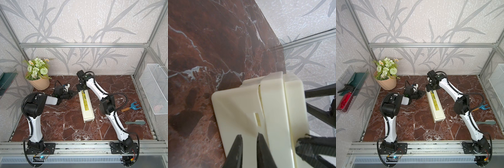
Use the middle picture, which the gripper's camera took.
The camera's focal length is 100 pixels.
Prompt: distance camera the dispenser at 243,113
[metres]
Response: 0.108 m

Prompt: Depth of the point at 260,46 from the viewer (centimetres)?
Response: 30.1 cm

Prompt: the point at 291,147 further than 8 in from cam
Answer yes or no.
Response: no

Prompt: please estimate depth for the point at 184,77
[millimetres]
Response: 99 mm

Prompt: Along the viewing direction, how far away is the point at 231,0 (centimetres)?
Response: 18.9 cm

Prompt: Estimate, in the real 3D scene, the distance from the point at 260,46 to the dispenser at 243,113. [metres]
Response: 0.236 m

